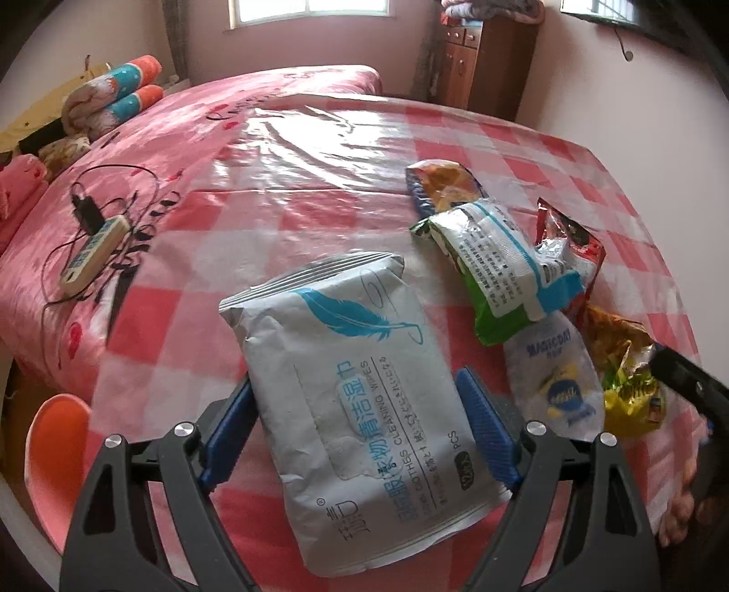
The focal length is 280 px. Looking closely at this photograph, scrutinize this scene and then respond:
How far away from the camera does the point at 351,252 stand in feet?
0.600

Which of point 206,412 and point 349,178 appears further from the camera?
point 349,178

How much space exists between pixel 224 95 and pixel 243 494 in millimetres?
1275

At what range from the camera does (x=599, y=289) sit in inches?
6.88

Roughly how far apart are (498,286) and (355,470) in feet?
0.346

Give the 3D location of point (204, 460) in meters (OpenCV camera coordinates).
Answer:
(-0.044, 0.046, 0.061)

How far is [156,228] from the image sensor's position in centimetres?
34.9

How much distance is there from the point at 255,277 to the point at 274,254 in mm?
21

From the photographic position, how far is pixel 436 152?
0.268m

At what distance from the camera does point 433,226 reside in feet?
0.550

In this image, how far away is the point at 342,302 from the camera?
0.113 meters

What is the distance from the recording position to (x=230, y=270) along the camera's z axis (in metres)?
0.172

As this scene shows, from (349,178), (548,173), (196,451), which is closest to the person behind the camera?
(196,451)

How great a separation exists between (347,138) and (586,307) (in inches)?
11.20

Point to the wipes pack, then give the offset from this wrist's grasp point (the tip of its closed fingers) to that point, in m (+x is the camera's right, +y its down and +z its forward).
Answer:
(360, 410), offset (0.000, 0.004, -0.038)

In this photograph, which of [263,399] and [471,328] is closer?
[263,399]

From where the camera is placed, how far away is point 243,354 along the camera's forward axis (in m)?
0.102

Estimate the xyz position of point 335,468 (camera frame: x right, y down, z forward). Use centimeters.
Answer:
(-0.8, 5.8, 8.1)
